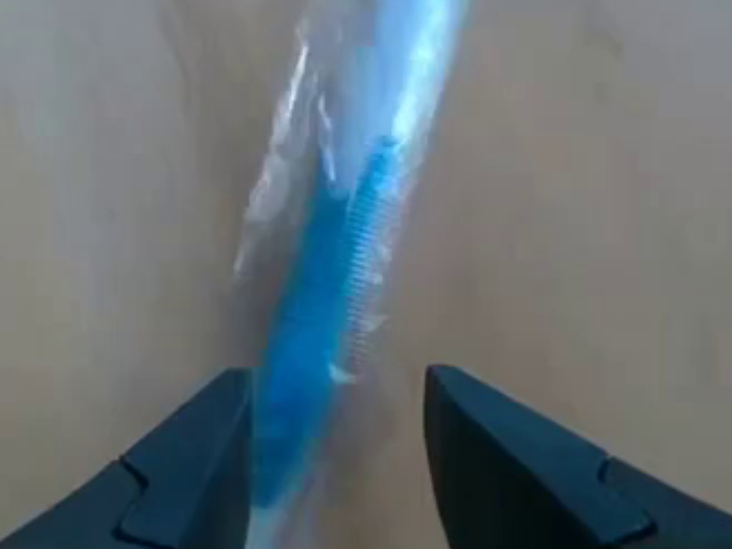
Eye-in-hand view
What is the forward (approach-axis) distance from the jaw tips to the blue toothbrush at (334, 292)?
1.2 cm.

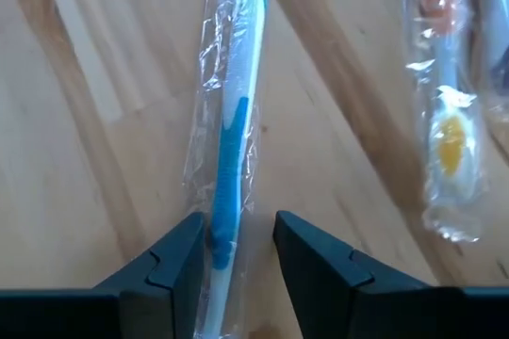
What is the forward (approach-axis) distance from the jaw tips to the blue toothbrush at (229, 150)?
0.8 cm.

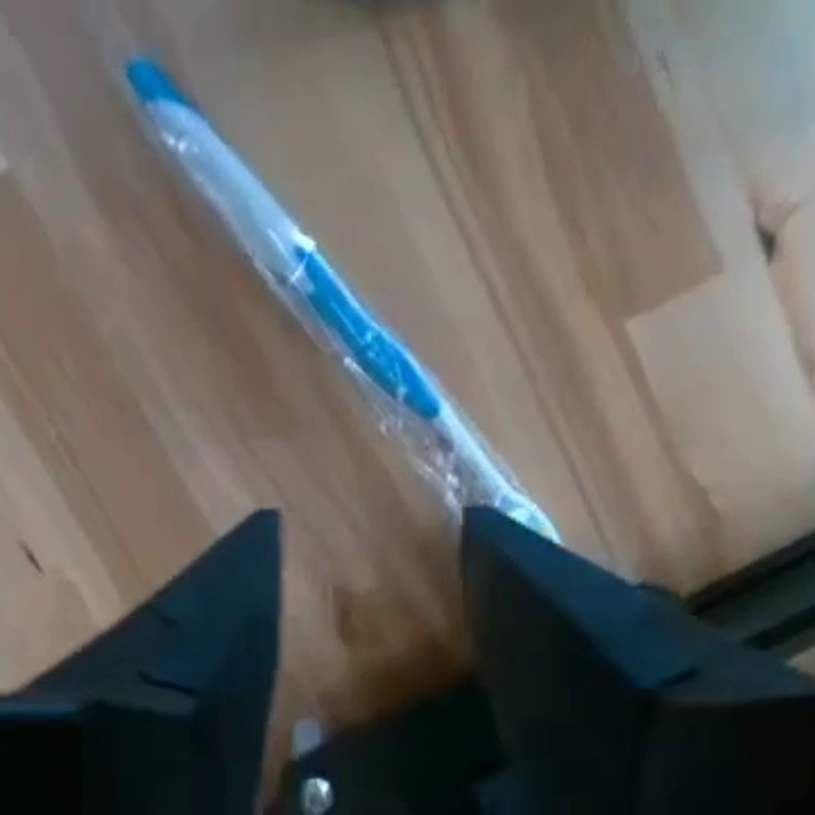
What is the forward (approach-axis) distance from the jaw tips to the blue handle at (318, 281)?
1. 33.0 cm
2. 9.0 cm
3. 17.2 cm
2. 9.0 cm

